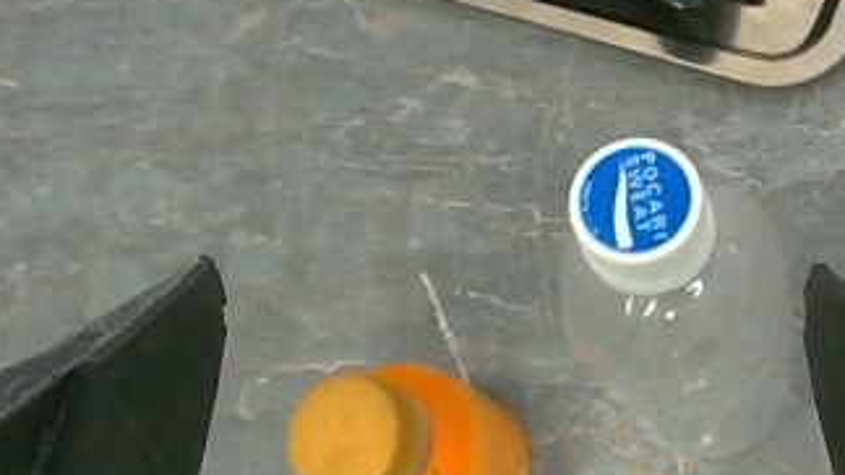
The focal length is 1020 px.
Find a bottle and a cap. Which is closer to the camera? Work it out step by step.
Bottle: pixel (418, 463), depth ≈ 32.3 cm
Cap: pixel (640, 207), depth ≈ 21.9 cm
Depths: 21.9 < 32.3
Closer: cap
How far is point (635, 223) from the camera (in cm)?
21.9
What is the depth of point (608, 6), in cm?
48.0
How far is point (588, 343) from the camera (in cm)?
26.3
